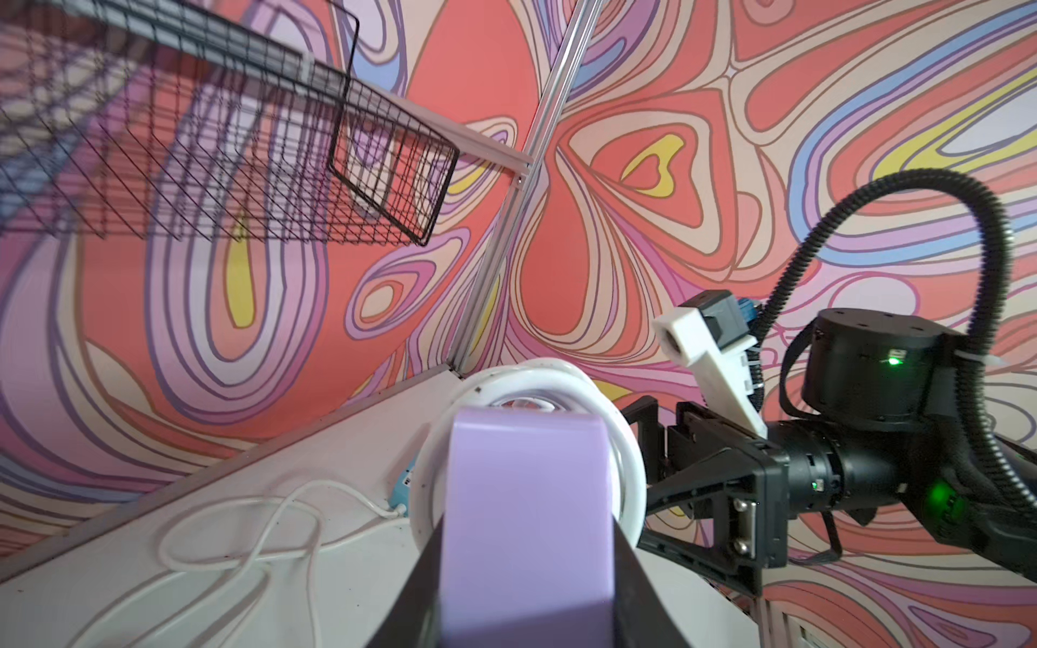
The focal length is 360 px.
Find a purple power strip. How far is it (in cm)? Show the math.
Pixel: (527, 576)
Opposite edges: (443, 528), (612, 528)
Size in the image = 612 - 443 = 169 px
Actual size ~ 3.4 cm
Depth = focal length * actual size / size in the image = 360 * 3.4 / 169 = 7.2 cm
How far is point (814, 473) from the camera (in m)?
0.223
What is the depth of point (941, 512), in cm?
21.6
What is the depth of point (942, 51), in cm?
43.9
